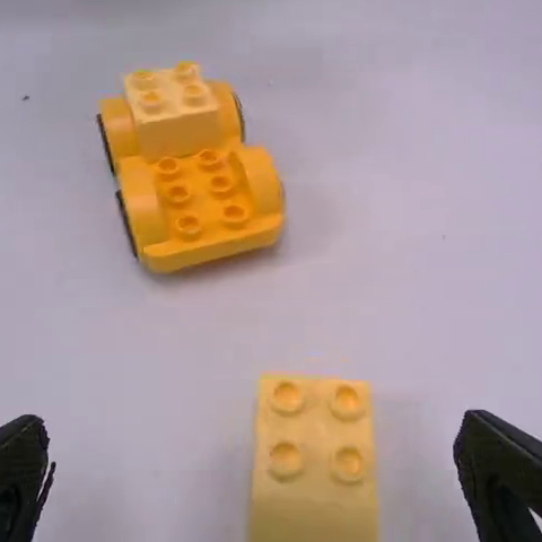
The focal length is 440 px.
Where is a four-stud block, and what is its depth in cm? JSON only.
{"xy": [315, 474], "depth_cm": 10.9}
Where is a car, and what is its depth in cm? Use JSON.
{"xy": [211, 209], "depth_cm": 16.5}
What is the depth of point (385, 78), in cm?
25.8
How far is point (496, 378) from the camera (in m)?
0.15
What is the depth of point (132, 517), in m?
0.12
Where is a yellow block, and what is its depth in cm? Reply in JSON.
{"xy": [171, 110], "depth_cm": 17.0}
